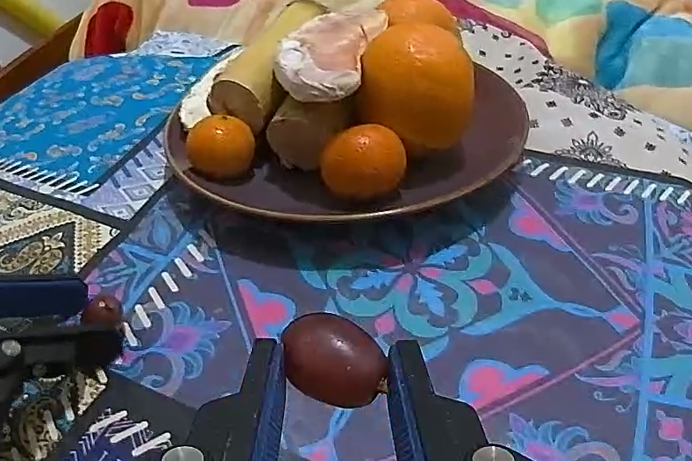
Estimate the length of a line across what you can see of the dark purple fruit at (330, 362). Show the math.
Physical size ≈ 1.9 cm
Opposite edges: (315, 398), (349, 321)
Size in the image = √((349 − 315)² + (398 − 321)²) = 84 px
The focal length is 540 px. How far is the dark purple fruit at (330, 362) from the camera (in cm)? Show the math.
Distance from the camera = focal length × physical size ÷ size in the image = 540 × 1.9 ÷ 84 = 12.2 cm
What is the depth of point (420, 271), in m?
0.221
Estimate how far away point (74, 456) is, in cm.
16.2
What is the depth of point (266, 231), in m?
0.246
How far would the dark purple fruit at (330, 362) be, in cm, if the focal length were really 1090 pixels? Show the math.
Distance from the camera = focal length × physical size ÷ size in the image = 1090 × 1.9 ÷ 84 = 24.7 cm
